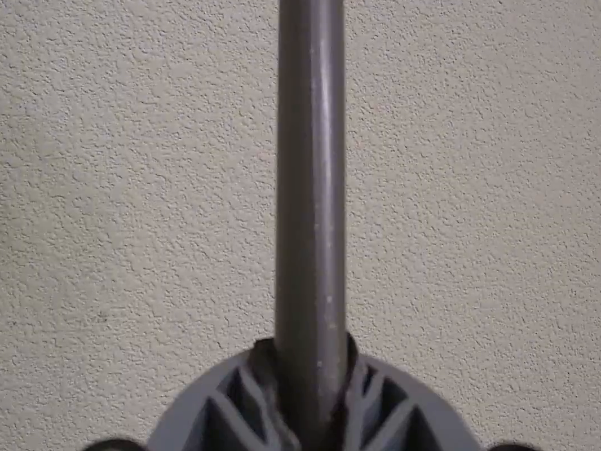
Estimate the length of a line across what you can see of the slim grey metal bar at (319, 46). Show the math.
Physical size ≈ 1.4 cm
Opposite edges: (278, 46), (344, 46)
Apparent size = 344 − 278 = 66 px
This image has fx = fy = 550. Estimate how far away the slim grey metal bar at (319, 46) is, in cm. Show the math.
Distance from the camera = focal length × physical size ÷ apparent size = 550 × 1.4 ÷ 66 = 11.7 cm
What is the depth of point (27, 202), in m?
0.267
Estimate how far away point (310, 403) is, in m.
0.103
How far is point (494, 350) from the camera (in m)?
0.359
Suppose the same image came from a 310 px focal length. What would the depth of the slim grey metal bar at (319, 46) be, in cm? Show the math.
Distance from the camera = focal length × physical size ÷ apparent size = 310 × 1.4 ÷ 66 = 6.6 cm
